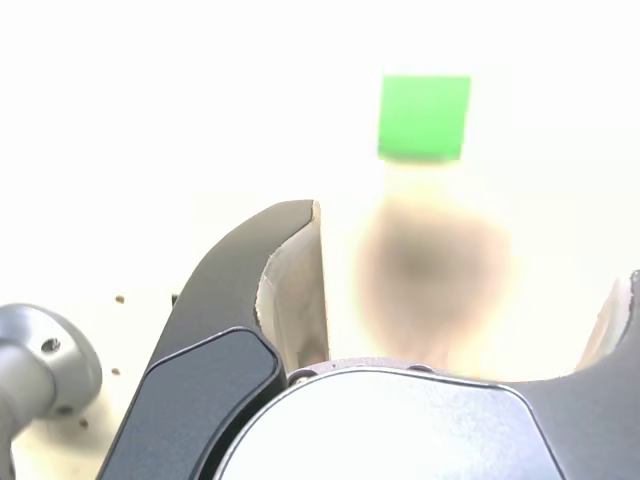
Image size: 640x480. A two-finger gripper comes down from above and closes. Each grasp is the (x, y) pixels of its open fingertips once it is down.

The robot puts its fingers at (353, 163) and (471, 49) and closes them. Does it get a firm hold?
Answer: Yes

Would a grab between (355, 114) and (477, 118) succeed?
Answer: Yes

